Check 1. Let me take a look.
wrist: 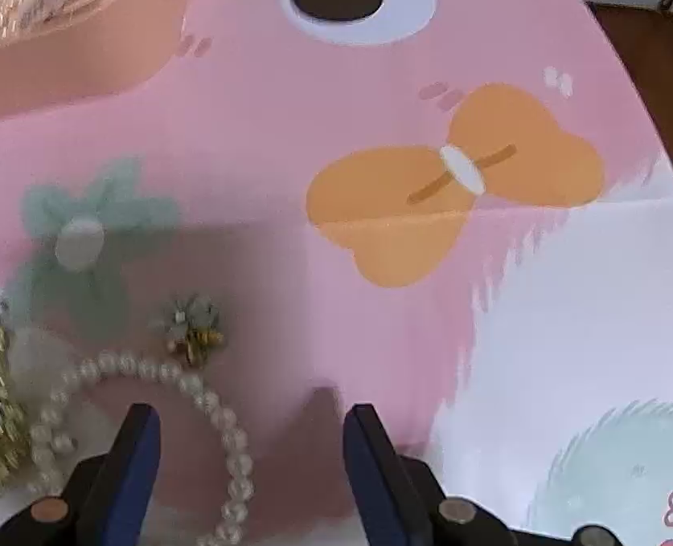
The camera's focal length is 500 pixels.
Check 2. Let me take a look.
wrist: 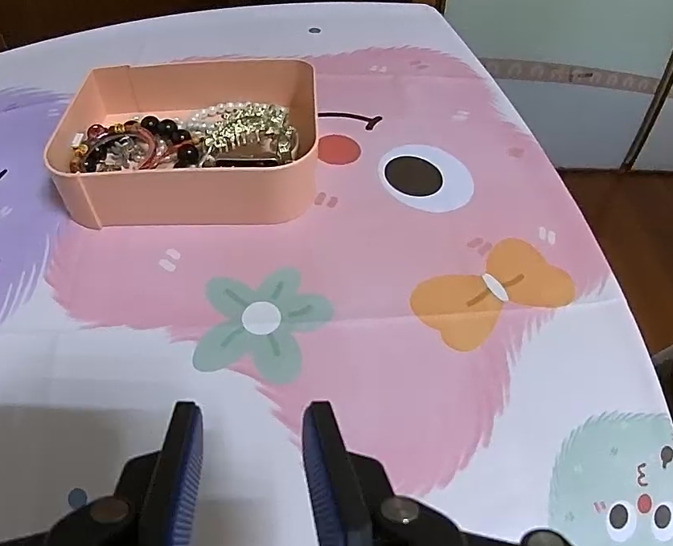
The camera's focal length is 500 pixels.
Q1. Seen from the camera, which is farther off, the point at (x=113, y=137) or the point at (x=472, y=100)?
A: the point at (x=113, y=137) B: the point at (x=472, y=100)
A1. B

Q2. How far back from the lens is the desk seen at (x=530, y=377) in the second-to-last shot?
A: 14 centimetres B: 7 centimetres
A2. A

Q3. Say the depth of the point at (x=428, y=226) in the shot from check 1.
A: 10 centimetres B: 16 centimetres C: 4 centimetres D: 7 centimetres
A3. B

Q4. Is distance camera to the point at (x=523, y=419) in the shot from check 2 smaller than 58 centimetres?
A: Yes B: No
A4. A

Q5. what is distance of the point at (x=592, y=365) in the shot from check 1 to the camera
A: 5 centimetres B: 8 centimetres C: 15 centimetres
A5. C

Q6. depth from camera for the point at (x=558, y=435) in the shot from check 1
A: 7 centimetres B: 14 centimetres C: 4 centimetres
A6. B

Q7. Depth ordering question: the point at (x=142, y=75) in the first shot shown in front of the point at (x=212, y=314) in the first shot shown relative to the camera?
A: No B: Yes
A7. A

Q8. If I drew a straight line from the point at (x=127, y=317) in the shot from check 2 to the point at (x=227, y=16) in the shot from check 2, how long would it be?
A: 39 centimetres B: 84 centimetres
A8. A

